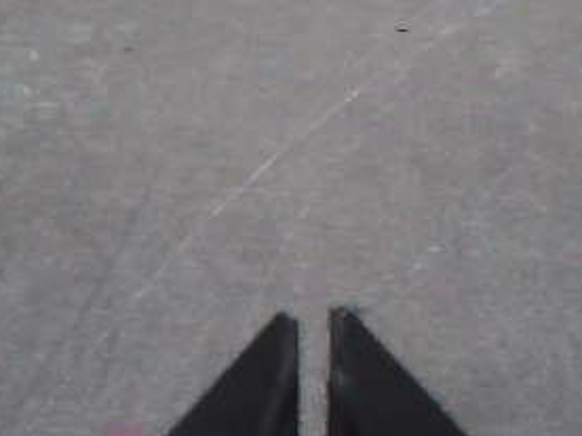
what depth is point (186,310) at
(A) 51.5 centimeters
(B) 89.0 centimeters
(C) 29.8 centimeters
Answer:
C
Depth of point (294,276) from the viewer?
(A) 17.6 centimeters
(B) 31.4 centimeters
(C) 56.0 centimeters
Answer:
B
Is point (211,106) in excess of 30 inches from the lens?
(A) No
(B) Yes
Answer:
A
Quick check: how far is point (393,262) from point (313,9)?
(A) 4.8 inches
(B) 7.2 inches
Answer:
B
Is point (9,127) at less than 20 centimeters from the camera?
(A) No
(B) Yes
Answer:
A
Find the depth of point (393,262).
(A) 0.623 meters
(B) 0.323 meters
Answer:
B
